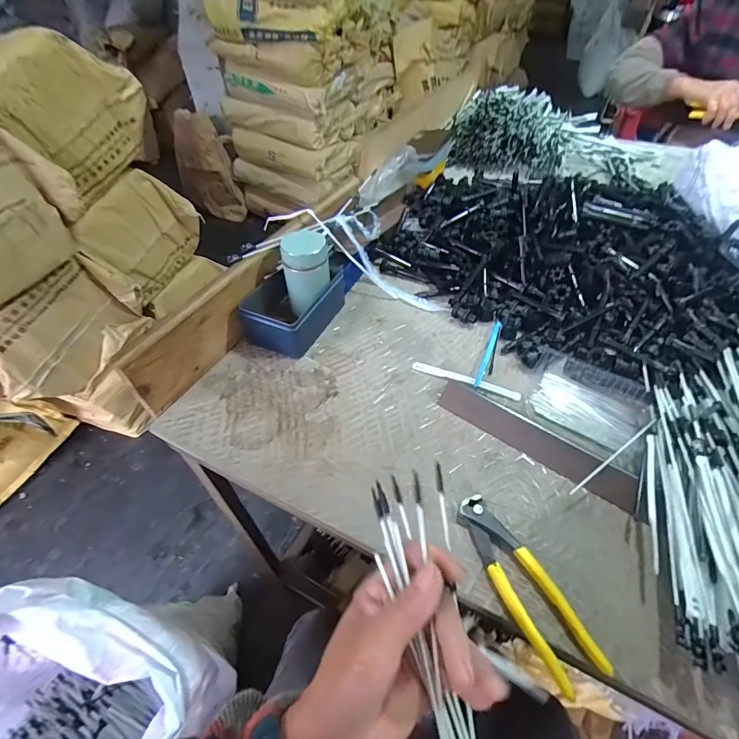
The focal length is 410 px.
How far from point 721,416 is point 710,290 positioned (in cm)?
25.0

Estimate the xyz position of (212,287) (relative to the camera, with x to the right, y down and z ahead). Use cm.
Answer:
(-20.3, -10.6, 52.6)

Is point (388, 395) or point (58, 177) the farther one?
point (58, 177)

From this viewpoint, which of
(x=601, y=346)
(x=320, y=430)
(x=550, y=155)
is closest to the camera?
(x=320, y=430)

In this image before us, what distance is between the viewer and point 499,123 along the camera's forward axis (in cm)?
98.1

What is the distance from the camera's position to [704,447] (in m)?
0.39

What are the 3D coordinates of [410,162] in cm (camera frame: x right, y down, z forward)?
(7.8, -39.8, 78.3)

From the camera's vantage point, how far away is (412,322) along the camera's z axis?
0.63 metres

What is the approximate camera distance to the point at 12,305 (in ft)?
3.60

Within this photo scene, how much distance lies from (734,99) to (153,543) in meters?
2.04

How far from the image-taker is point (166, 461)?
4.796 ft

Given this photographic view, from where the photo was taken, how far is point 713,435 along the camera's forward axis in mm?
398

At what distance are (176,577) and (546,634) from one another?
118.1cm

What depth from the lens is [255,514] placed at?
1.25m

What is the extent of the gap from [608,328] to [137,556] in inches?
55.51

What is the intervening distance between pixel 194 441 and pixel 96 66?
1.18m

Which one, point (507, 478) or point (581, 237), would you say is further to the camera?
point (581, 237)

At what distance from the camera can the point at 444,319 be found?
632 millimetres

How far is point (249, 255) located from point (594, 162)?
0.88 meters

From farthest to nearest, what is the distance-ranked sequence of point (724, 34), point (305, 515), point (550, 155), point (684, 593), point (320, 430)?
point (724, 34), point (550, 155), point (320, 430), point (305, 515), point (684, 593)

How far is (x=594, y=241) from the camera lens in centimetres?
65.3

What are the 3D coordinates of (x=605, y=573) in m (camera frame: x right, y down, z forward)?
(0.219, 0.189, 0.377)

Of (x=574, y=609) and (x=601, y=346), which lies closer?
(x=574, y=609)
